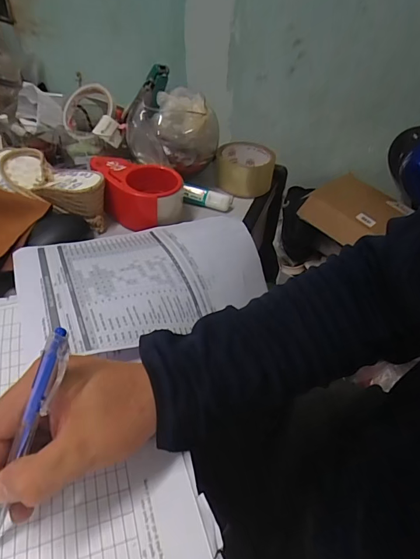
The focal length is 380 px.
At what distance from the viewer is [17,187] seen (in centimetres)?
51.8

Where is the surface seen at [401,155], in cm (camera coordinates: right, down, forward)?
(53.6, -35.0, 105.9)

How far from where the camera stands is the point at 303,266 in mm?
1175

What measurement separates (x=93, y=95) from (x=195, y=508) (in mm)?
594

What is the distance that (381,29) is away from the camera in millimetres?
1014

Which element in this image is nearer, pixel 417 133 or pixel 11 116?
pixel 11 116

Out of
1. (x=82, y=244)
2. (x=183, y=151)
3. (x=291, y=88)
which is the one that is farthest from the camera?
(x=291, y=88)

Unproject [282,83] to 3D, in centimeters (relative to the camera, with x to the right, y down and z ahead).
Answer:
(22.9, -62.0, 119.1)

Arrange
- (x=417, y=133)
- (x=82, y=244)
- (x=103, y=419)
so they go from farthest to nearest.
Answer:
(x=417, y=133) → (x=82, y=244) → (x=103, y=419)

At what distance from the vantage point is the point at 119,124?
1.910ft

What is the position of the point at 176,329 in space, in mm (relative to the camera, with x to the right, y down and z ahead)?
(-31, 46, 347)

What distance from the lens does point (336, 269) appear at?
12.89 inches

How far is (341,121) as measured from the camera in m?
1.134

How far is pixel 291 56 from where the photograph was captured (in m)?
1.184

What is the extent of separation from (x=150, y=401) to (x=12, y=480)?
0.082 metres

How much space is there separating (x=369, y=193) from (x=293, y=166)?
0.830 feet

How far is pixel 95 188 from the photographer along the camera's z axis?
1.559ft

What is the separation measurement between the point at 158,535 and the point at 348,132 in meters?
1.203

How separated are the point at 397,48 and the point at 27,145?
1.018 meters

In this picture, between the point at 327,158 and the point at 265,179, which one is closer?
the point at 265,179

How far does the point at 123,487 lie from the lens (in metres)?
0.248

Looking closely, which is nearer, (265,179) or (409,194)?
(265,179)
